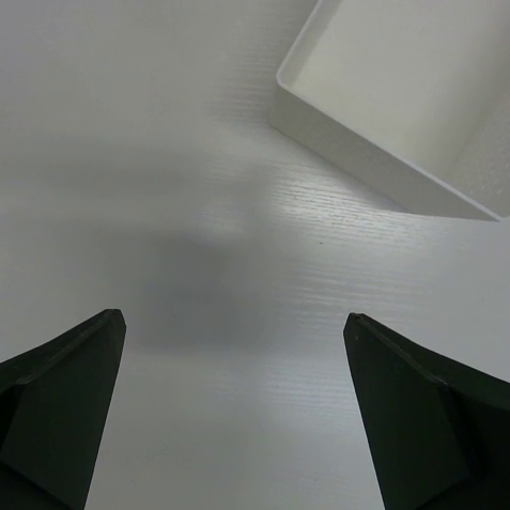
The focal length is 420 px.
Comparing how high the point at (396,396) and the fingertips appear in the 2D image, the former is lower.
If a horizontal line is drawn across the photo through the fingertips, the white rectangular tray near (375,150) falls above it.
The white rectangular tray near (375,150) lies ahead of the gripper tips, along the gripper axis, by 8 centimeters.
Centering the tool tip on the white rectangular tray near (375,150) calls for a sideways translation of 6 centimeters right.
